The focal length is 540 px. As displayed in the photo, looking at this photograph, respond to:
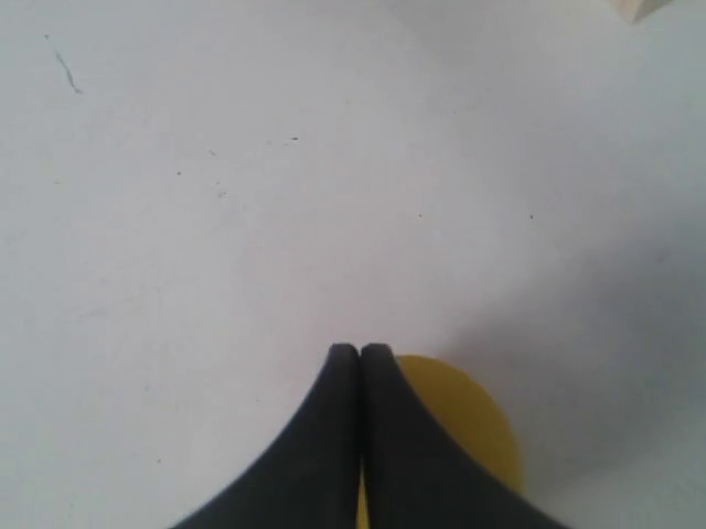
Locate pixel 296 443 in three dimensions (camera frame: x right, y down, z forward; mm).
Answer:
(-8, 29, 78)

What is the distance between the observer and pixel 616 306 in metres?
0.173

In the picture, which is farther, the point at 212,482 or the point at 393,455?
the point at 212,482

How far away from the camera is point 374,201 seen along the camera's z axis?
200 mm

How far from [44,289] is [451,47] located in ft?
0.607

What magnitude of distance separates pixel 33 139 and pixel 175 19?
3.21 inches

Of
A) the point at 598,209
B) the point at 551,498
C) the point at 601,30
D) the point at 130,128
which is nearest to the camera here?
the point at 551,498

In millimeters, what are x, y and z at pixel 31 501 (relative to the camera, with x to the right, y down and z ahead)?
(-109, 89, 186)

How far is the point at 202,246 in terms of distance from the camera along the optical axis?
8.12 inches

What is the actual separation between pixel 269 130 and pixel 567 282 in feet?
0.411

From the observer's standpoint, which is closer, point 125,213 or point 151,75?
point 125,213

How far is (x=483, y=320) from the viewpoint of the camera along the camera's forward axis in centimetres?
17.9

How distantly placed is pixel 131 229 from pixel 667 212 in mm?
193

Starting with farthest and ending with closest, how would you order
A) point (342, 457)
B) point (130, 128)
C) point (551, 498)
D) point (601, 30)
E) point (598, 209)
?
point (130, 128) → point (601, 30) → point (598, 209) → point (551, 498) → point (342, 457)

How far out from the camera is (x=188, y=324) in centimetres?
19.7

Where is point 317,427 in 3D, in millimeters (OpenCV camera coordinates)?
(-5, 28, 83)

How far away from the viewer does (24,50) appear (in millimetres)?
257

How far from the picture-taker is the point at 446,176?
0.198 metres

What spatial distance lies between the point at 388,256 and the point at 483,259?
3.3 centimetres

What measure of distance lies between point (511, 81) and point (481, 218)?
0.187 feet

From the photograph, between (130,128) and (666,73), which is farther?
(130,128)

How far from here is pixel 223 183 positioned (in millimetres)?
214

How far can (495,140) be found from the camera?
0.656 feet
